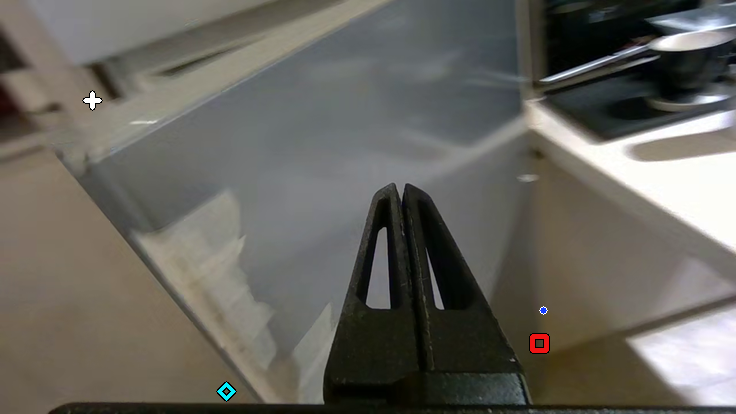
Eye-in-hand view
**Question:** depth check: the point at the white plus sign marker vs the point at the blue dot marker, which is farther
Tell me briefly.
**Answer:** The point at the blue dot marker, by depth.

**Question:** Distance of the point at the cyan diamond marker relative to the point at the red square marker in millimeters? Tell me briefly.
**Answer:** About 929 millimetres.

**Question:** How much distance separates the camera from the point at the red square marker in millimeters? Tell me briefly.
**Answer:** Roughly 1154 millimetres.

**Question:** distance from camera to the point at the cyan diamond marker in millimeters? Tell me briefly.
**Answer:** Close to 971 millimetres.

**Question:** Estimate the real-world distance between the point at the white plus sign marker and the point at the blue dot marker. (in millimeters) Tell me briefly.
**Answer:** Somewhere around 1197 millimetres.

